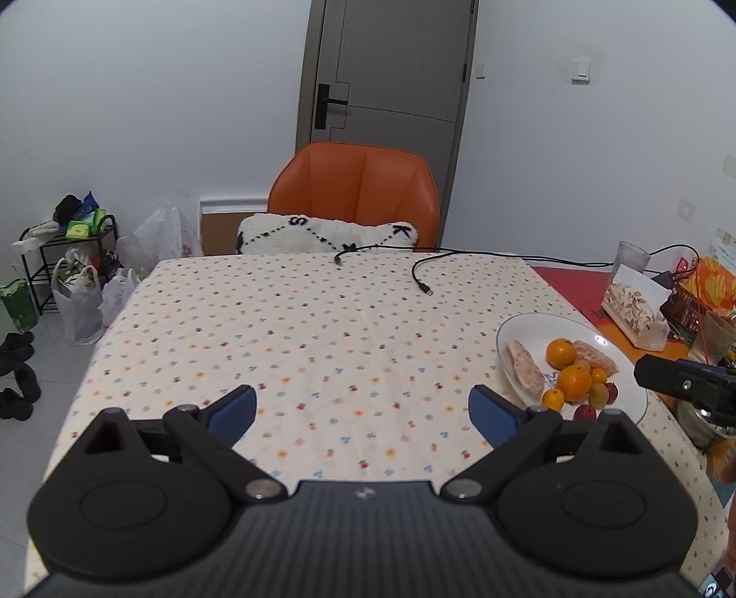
Input: camera to the spot at 365,99 distance pls
A. 105.1 in
B. 32.3 in
C. 58.3 in
Output: C
Input: Which has the larger distance to the camera, the spot at 313,157 or the spot at 485,220?
A. the spot at 485,220
B. the spot at 313,157
Output: A
Input: Let me know the depth of the spot at 573,154.
A. 65.9 in
B. 21.9 in
C. 38.0 in
D. 114.1 in
Output: C
